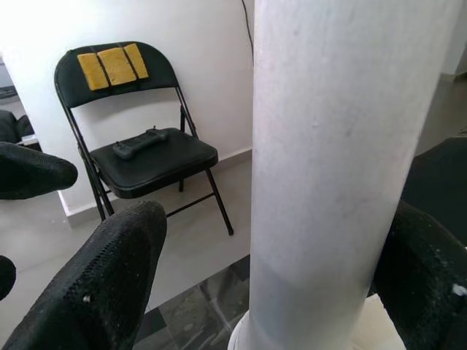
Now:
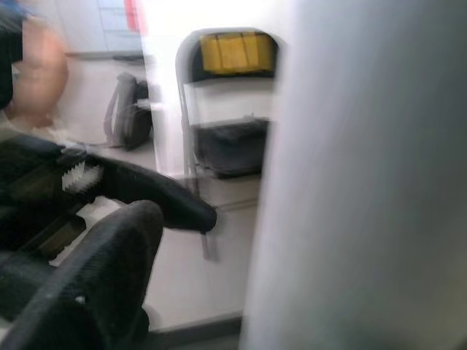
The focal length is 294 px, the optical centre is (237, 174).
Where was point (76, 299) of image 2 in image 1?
on the gripper
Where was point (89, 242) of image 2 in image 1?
on the gripper
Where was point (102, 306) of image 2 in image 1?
on the gripper
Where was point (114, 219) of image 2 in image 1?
on the gripper
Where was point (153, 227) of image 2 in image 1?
on the gripper
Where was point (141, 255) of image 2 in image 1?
on the gripper
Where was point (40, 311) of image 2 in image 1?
on the gripper
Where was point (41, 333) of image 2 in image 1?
on the gripper
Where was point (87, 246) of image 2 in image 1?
on the gripper
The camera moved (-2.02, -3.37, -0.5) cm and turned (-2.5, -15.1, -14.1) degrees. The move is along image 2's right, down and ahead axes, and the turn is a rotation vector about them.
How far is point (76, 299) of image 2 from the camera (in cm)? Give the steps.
Match in image 1: it moves with the camera, so can't triangulate
Estimated depth: about 6.1 cm
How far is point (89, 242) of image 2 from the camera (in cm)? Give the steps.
Match in image 1: it moves with the camera, so can't triangulate
Estimated depth: about 7.2 cm
